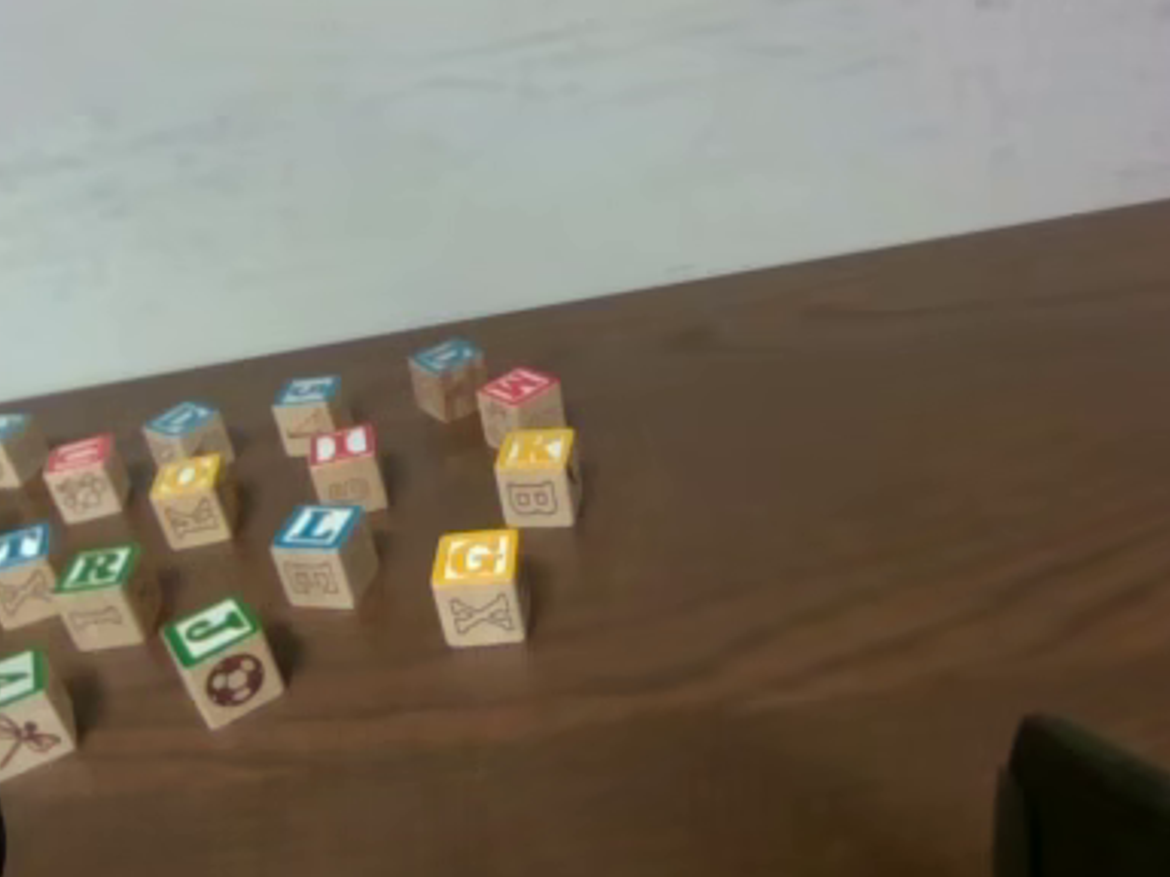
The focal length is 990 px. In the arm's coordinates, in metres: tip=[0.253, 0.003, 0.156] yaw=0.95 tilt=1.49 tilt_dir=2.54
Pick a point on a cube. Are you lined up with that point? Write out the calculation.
Cube: at (233, 680)
Spot straight below the gripper: below the picture
Gap right in the picture: about -0.116 m
Gap up in the picture: about 0.198 m
Picture right, in the arm's axes = (cos(yaw), sin(yaw)) = (cos(0.95), sin(0.95)) = (0.582, 0.813)
Picture up, in the arm's axes = (-sin(yaw), cos(yaw)) = (-0.813, 0.582)
Move = gap right * picture right + gap up * picture up = -0.116 * (0.582, 0.813) + 0.198 * (-0.813, 0.582) = (-0.228, 0.021) m
New position = tip + move = (0.253, 0.003) + (-0.228, 0.021) = (0.025, 0.024) m
Length of the move = sqrt((-0.228)^2 + 0.021^2) = 0.229 m
Lined up (within 0.02 m)? 0.229 >= 0.02, so no
